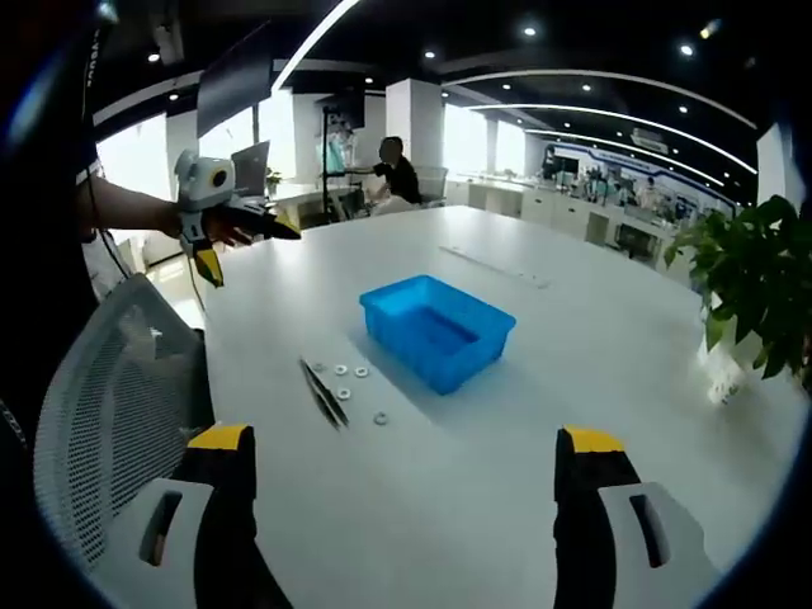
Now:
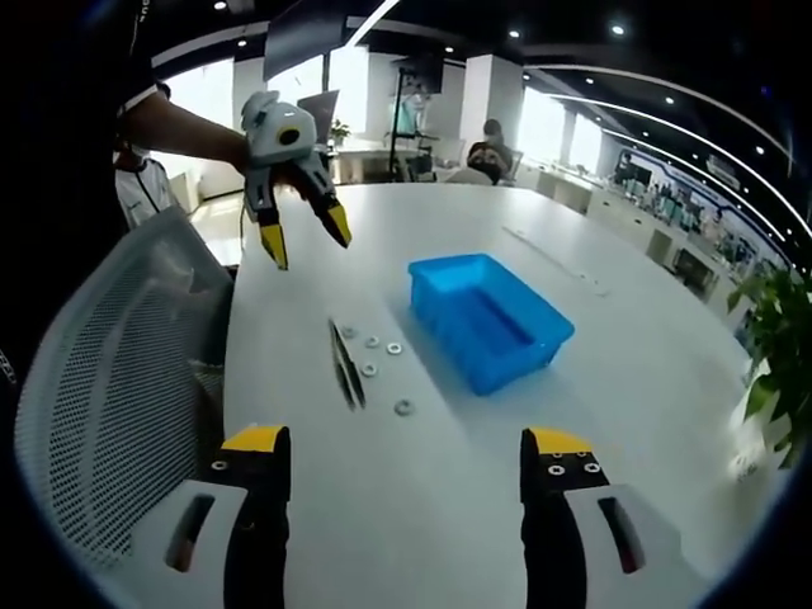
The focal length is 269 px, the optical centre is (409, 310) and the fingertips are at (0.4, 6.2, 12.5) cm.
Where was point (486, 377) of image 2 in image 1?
[446, 379]
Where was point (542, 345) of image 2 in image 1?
[490, 341]
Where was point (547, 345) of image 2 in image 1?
[494, 340]
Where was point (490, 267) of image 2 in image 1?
[431, 285]
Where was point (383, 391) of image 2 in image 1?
[360, 409]
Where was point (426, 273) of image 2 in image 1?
[376, 302]
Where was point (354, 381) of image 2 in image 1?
[334, 406]
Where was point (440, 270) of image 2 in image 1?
[388, 297]
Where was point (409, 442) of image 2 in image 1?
[391, 446]
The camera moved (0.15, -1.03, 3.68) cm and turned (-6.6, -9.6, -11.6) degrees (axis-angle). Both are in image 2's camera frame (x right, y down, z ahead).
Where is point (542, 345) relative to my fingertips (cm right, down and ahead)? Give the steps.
Same point in image 1: (490, 341)
Lens distortion: too large to triangulate
Estimated depth: about 21.7 cm
Right of the camera: about 11.8 cm
Down from the camera: about 3.2 cm
Offset = (right, down, depth) - fingertips = (11.8, 3.2, 21.7) - (0.4, 6.2, 12.5) = (11.4, -3.0, 9.2) cm
Between the fingers? no
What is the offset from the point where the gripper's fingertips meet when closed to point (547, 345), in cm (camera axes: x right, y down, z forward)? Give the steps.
Same point in image 1: (494, 340)
Lens distortion: too large to triangulate
Estimated depth: about 22.0 cm
Right of the camera: about 12.6 cm
Down from the camera: about 3.2 cm
Offset = (right, down, depth) - fingertips = (12.6, 3.2, 22.0) - (0.4, 6.2, 12.5) = (12.2, -3.0, 9.5) cm
Between the fingers? no
